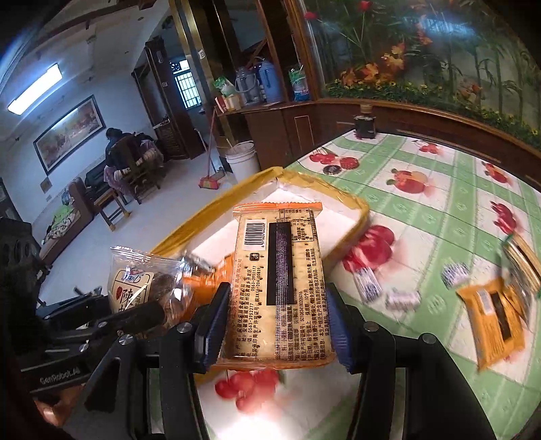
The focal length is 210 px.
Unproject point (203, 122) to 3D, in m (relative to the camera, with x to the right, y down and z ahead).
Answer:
(-1.373, -2.095, 3.390)

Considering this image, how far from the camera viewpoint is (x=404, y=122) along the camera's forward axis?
0.87 m

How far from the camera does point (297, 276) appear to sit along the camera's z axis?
0.12 meters

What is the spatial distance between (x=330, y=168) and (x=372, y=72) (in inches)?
39.34

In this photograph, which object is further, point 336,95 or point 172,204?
point 172,204

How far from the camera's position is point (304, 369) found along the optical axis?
0.506ft

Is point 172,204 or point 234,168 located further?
point 172,204

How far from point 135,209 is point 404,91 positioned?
320.6 centimetres

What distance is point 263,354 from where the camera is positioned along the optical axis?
0.289 ft

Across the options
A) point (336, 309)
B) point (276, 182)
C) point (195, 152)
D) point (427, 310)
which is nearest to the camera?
point (336, 309)

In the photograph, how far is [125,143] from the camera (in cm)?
207.4

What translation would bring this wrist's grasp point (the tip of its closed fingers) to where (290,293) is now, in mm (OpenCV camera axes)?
(7, -4, -21)

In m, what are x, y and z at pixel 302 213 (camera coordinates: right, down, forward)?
(0.019, -0.015, 0.151)

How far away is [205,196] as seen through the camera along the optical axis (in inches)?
82.86

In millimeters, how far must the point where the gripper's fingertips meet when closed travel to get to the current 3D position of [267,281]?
18

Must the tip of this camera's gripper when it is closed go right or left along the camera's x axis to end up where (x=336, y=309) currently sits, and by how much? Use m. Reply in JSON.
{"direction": "right", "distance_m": 0.027}

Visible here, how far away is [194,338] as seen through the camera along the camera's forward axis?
0.07 meters

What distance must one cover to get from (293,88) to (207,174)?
5.582 feet

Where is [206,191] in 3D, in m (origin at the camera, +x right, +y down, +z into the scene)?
(-0.774, -0.462, 2.186)

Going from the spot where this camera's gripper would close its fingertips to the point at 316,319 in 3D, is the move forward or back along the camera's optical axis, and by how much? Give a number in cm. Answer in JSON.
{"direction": "back", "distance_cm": 3.1}

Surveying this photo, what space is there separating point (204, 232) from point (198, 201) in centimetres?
193.4

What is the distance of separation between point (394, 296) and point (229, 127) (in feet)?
6.88

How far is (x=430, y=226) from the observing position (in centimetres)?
22.8

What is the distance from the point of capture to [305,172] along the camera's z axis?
392 mm

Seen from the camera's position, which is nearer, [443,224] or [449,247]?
[449,247]

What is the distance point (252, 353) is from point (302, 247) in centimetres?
7.0

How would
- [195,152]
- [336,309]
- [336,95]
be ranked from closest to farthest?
[336,309]
[336,95]
[195,152]
